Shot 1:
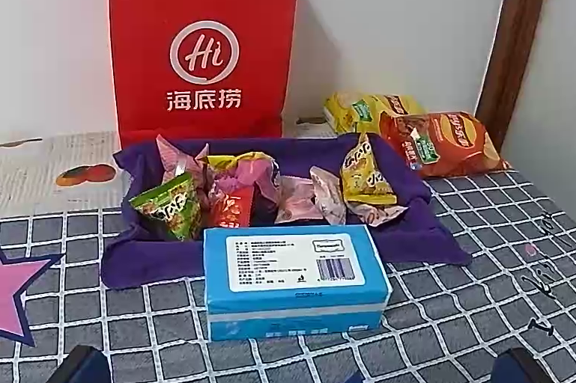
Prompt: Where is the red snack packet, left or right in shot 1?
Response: right

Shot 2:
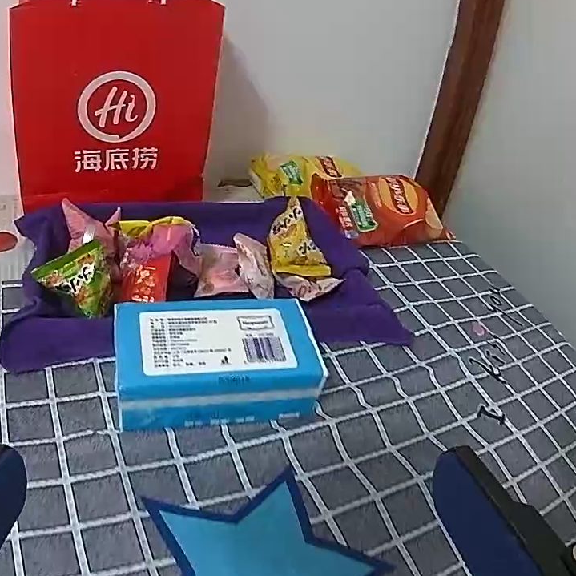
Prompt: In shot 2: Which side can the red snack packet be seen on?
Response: left

